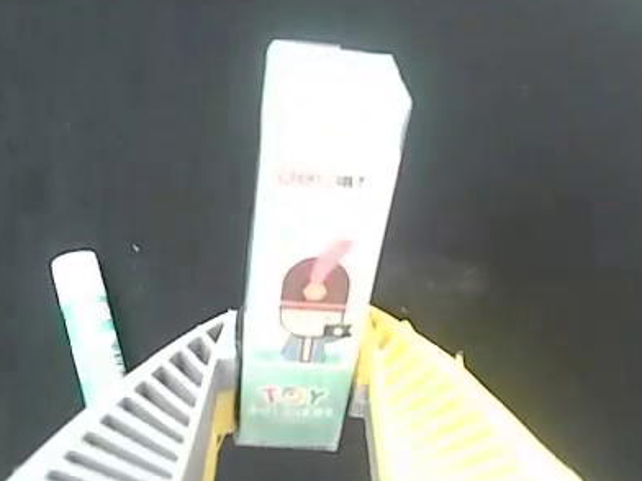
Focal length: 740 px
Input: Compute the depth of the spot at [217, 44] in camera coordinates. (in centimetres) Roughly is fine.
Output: 42
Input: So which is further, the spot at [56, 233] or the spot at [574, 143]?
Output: spot at [574, 143]
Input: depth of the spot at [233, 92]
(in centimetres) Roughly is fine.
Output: 42
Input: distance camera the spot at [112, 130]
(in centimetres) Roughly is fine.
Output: 39
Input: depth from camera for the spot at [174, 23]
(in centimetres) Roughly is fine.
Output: 42
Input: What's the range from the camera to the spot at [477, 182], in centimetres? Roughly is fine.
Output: 43
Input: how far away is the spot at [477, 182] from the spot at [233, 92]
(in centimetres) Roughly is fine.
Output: 15
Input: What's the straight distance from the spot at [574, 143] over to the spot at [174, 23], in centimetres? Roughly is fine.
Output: 25
